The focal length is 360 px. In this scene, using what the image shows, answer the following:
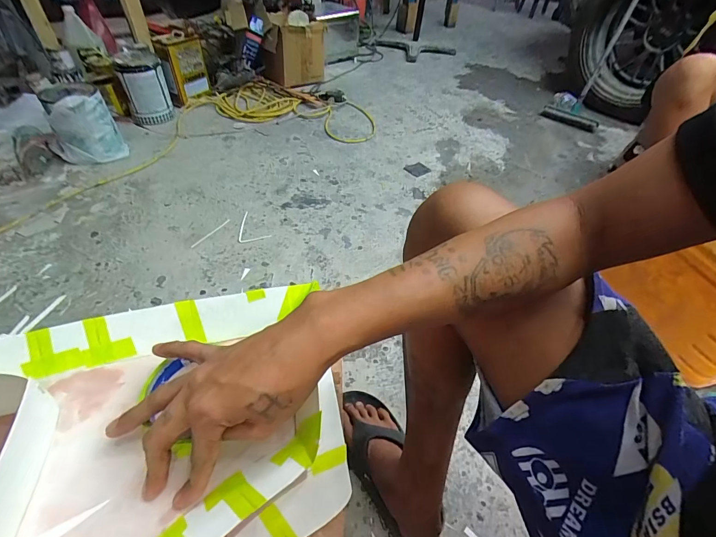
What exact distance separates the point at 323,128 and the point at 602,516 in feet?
4.916

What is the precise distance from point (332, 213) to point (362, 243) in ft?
0.555

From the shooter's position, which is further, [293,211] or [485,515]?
[293,211]

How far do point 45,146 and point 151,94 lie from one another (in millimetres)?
409

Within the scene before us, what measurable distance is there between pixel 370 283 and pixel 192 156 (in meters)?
1.256

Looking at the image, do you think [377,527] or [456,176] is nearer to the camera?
[377,527]

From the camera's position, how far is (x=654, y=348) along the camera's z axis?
0.327m

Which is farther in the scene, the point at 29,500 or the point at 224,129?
the point at 224,129

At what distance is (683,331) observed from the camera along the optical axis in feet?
2.357

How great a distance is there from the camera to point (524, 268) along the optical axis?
27.7 centimetres

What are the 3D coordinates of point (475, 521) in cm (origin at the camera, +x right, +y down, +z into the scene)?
(18.9, 40.9, 57.8)

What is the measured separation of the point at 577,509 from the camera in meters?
0.313

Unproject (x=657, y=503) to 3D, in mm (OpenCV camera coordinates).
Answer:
(222, 174, 266)

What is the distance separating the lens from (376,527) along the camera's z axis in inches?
22.32

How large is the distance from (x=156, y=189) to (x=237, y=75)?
2.803 ft

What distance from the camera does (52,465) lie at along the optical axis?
0.272 metres

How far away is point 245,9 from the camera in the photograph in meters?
1.663

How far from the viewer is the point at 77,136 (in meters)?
1.152

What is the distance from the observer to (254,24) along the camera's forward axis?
1585mm

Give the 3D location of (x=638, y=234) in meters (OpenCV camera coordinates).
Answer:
(0.205, -0.025, 0.263)

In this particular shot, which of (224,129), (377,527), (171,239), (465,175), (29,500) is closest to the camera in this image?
(29,500)

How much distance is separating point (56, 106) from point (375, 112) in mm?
1133

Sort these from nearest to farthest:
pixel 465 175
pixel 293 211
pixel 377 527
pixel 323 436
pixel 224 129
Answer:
pixel 323 436, pixel 377 527, pixel 293 211, pixel 465 175, pixel 224 129
